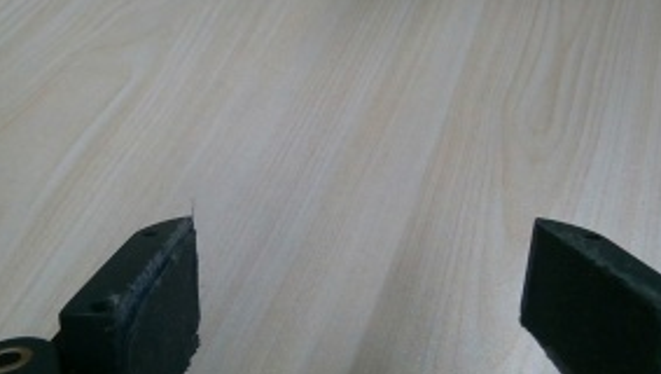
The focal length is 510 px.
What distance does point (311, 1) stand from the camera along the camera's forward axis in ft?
0.779

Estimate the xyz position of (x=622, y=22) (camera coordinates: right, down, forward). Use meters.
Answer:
(0.132, -0.075, 0.238)

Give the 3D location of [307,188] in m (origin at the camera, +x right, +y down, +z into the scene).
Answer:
(-0.008, 0.001, 0.180)

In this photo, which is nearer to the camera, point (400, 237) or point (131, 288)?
point (131, 288)

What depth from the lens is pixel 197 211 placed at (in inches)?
6.80

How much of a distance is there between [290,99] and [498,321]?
112mm

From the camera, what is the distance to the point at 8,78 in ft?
0.669

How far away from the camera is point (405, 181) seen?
0.601 feet

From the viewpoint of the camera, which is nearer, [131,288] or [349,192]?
[131,288]

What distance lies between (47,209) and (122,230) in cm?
2.8

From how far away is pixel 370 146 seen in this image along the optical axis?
0.192m

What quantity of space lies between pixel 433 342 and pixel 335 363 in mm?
30

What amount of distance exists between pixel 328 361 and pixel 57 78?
0.515ft

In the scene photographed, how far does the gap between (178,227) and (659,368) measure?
0.079m

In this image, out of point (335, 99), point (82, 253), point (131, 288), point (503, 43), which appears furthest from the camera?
point (503, 43)

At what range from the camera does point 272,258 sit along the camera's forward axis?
164 millimetres

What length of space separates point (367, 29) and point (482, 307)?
5.18 inches

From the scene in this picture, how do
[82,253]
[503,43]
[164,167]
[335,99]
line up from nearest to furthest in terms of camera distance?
[82,253] → [164,167] → [335,99] → [503,43]

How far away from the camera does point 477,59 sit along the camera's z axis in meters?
0.220

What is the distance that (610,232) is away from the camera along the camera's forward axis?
175mm

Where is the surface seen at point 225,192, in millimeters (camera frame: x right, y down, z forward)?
(-37, 2, 178)

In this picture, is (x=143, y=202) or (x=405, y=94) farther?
(x=405, y=94)

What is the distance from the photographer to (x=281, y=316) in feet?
0.503
